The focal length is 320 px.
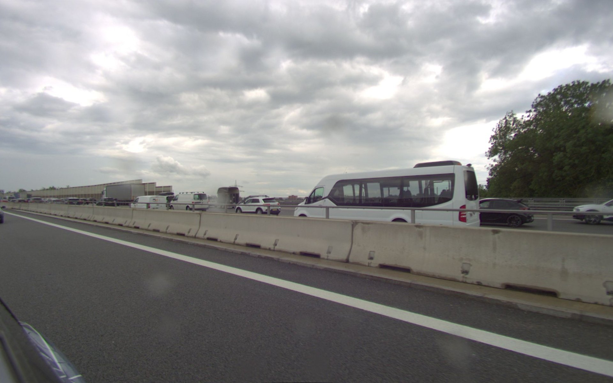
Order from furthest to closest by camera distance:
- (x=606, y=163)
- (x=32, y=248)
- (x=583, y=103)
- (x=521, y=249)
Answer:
1. (x=583, y=103)
2. (x=606, y=163)
3. (x=32, y=248)
4. (x=521, y=249)

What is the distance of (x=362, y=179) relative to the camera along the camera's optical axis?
13487mm

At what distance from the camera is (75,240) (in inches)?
437

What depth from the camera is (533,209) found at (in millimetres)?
5703

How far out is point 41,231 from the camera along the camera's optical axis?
560 inches

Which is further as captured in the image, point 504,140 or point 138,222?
point 504,140

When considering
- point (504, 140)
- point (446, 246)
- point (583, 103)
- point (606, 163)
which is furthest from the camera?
point (504, 140)

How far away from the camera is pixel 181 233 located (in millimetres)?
10951

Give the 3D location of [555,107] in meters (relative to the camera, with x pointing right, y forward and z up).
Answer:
(34.55, 43.34, 10.95)

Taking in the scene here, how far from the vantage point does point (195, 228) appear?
34.8ft

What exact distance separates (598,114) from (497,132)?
18899 millimetres

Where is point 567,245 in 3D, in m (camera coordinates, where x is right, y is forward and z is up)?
(3.51, 4.20, -0.71)

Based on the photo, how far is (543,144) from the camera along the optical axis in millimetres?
39492

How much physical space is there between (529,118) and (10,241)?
189ft

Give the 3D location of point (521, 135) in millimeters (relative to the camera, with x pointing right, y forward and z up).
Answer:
(29593, 42978, 7263)

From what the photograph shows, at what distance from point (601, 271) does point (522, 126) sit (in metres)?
52.6

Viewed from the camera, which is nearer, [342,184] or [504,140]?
[342,184]

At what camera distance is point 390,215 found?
489 inches

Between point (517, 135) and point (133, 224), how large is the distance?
46923mm

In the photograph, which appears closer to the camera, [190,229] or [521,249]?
[521,249]

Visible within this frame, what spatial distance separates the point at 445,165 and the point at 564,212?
19.6ft

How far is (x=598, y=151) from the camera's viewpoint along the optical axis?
3681cm

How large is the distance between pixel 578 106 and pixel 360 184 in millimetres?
35991
